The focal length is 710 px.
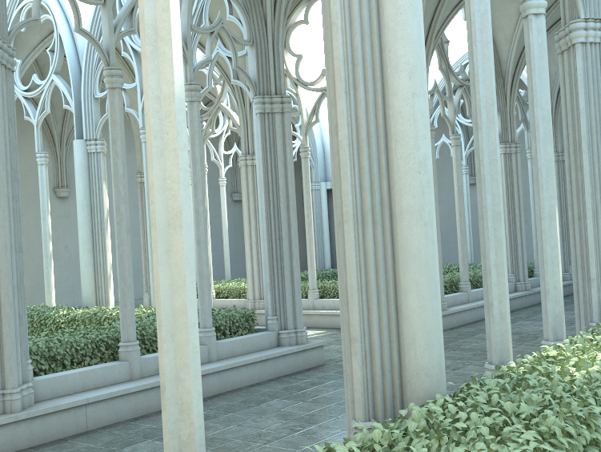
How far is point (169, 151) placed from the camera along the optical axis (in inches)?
116

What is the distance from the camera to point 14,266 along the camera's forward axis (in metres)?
7.10

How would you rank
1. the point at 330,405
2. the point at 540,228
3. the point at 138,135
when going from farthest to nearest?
the point at 138,135, the point at 330,405, the point at 540,228

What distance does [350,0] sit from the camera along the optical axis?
409cm

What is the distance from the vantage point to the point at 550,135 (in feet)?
21.6

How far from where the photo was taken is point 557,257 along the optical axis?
6.55 m

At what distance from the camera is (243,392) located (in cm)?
901

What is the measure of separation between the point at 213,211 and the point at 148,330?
1849cm

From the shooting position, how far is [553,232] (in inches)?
258

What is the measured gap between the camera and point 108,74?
27.6 feet

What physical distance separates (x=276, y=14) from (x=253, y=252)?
742cm

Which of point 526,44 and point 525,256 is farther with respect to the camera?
point 525,256

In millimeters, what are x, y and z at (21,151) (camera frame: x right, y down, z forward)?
(-8369, -2240, 21222)

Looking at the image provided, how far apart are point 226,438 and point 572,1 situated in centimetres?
594

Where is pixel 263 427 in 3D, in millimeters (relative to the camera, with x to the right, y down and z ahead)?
(-374, 2044, 7170)

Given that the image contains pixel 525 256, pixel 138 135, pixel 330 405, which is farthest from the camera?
pixel 138 135

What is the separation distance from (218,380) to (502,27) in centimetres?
1218

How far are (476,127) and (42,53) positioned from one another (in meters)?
17.3

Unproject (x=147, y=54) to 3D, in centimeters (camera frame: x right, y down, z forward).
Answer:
(-63, -70, 293)

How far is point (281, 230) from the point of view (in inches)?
416

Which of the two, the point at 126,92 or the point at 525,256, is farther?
the point at 525,256

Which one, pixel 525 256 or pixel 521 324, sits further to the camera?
pixel 525 256

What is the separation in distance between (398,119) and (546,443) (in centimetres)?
188
